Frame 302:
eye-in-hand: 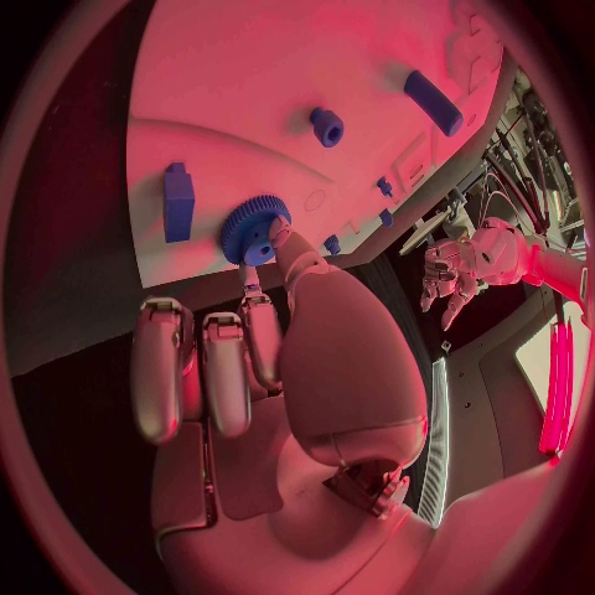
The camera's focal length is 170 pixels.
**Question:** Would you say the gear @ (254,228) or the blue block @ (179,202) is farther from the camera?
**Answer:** gear

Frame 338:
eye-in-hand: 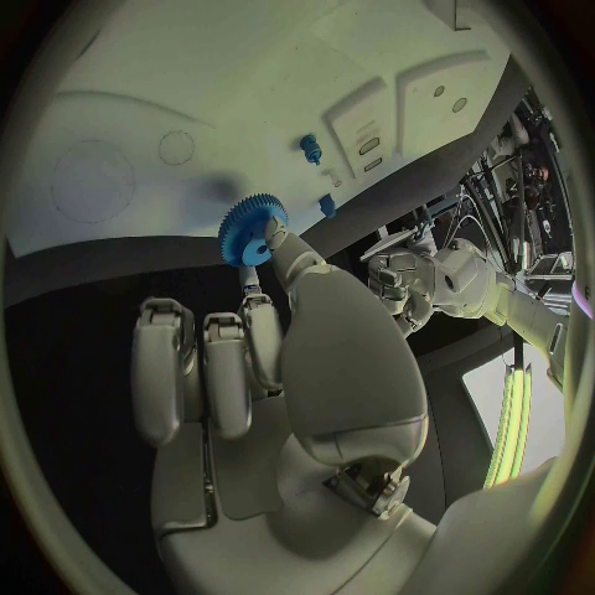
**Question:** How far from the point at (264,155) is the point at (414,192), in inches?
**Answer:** 15.9

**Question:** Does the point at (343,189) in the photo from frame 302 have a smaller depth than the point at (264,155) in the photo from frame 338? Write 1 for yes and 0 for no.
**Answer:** 0

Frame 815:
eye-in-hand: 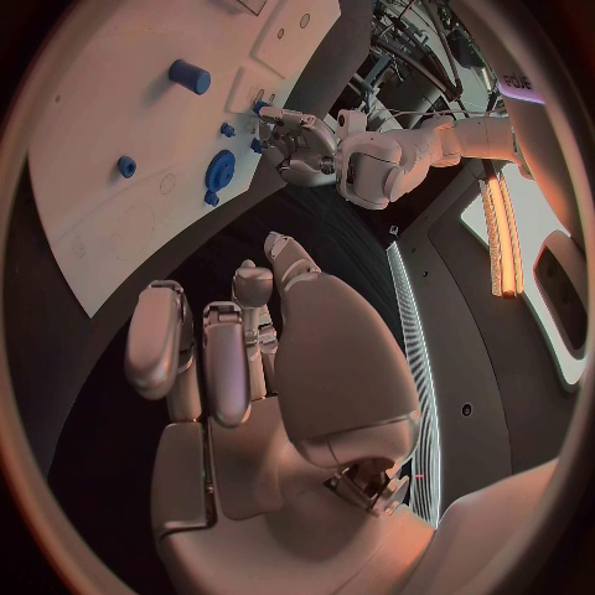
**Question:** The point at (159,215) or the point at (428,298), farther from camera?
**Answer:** point at (428,298)

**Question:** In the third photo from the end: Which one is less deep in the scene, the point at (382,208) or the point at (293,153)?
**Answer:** point at (293,153)

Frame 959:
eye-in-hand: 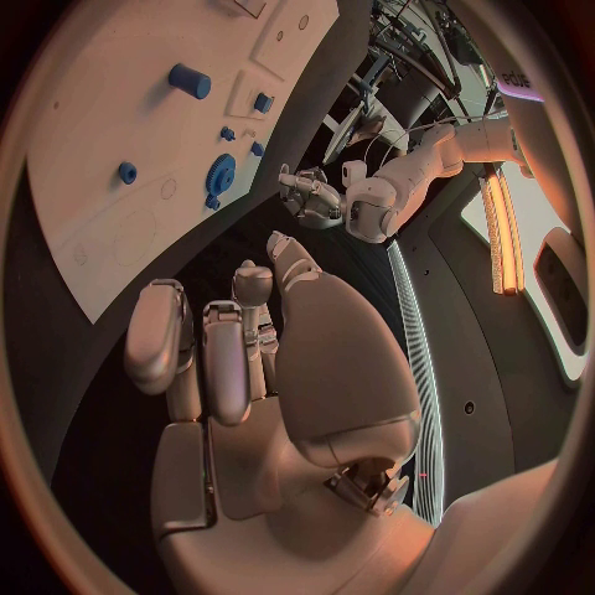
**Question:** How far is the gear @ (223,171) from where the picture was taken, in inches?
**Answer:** 8.7

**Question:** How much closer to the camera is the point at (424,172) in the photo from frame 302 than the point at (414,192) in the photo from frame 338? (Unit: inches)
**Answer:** 5.3

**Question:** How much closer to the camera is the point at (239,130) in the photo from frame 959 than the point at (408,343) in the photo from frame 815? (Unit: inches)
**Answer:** 54.1

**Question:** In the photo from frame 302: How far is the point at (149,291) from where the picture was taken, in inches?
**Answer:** 4.6

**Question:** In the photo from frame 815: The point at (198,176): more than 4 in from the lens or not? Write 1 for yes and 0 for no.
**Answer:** 1

